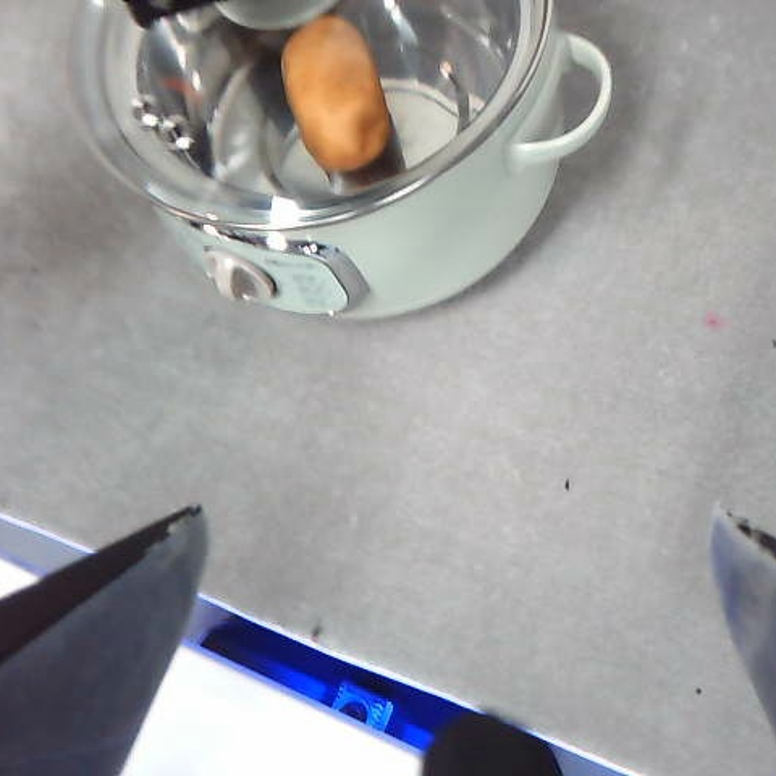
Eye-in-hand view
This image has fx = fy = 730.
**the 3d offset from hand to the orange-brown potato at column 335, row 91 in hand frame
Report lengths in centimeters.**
left 7.2, up 7.8, forward 30.3

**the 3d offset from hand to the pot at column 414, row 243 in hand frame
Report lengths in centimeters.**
left 3.0, up 0.5, forward 26.2

